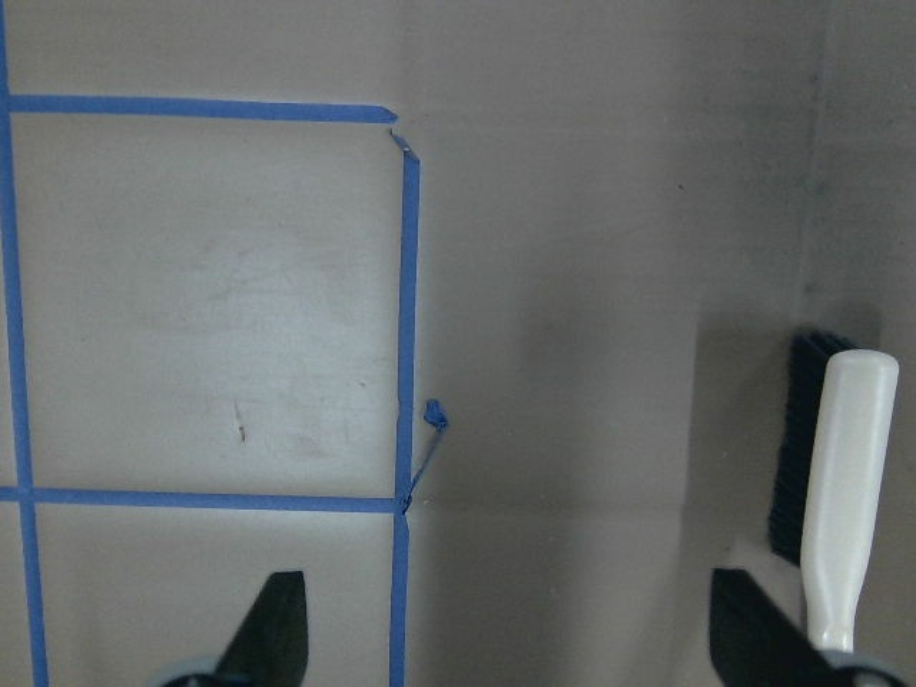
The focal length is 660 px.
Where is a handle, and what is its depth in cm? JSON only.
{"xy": [860, 382], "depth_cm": 35.9}
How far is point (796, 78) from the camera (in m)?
0.389
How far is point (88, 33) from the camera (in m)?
0.383
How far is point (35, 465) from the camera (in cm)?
41.9
